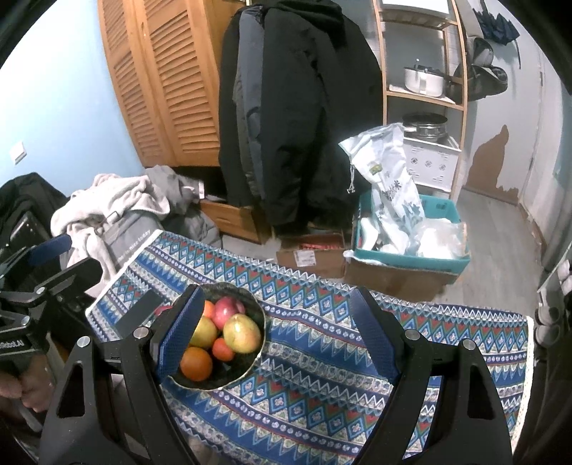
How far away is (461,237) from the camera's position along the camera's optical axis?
1.374 ft

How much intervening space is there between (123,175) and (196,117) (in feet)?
2.22

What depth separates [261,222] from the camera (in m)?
1.03

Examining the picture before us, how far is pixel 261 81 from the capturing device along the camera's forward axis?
48.6 cm

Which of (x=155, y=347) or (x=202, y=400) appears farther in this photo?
(x=202, y=400)

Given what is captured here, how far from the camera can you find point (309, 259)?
82.9 cm

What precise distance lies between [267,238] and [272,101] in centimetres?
71.3

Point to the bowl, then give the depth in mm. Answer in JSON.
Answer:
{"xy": [246, 369], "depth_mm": 332}

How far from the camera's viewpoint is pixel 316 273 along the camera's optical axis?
2.758ft

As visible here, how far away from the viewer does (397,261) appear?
1.669 ft

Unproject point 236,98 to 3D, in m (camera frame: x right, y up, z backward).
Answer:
(-0.118, 0.387, -0.552)

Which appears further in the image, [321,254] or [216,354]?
[321,254]

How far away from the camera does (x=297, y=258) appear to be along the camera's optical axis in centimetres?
83.7

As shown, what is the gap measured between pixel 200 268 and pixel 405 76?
0.91 meters

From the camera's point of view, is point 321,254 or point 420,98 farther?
point 321,254

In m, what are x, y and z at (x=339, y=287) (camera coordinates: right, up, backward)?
(0.128, -0.116, -0.430)

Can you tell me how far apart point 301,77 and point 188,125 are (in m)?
0.53

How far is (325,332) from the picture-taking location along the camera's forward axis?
37.4cm
